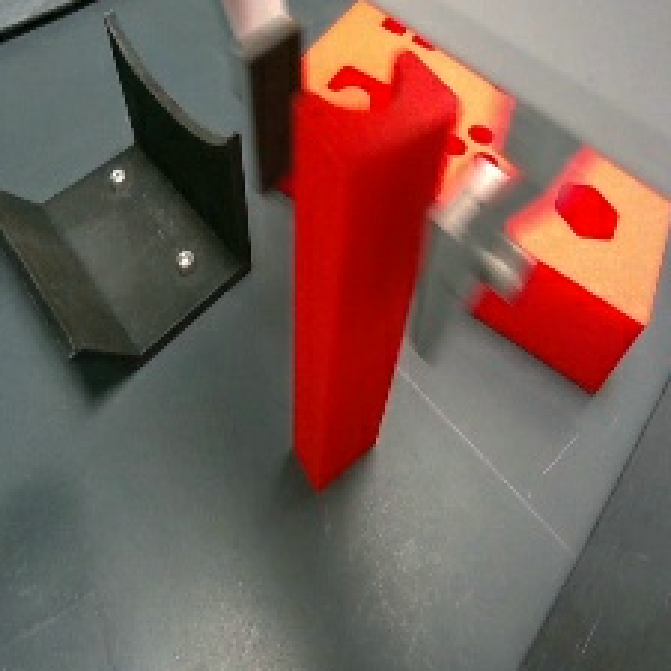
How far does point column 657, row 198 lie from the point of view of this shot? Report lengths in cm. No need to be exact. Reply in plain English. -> Depth: 26 centimeters.
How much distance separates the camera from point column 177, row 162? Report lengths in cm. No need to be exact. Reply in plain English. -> The depth is 28 centimeters.
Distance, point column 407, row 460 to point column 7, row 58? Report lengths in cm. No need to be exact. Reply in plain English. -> Roughly 40 centimeters in a straight line.
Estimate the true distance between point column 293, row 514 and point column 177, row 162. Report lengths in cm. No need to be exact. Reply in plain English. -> It comes to 17 centimeters.
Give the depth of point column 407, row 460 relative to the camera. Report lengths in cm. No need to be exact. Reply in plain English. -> Depth: 24 centimeters.
